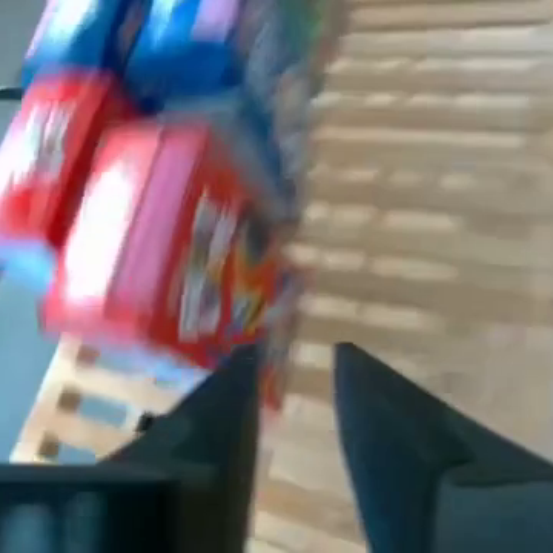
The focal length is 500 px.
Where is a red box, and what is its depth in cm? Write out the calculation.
Location: (25, 205)
Edges: (0, 261), (94, 72)
Apparent span = sqrt((94 - 0)**2 + (261 - 72)**2) = 211 px
Real span ~ 7.7 cm
Distance = focal length * real span / apparent span = 500 * 7.7 / 211 = 18.2 cm
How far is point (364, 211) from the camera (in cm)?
26.6
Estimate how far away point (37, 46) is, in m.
0.201
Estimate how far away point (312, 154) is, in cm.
28.6
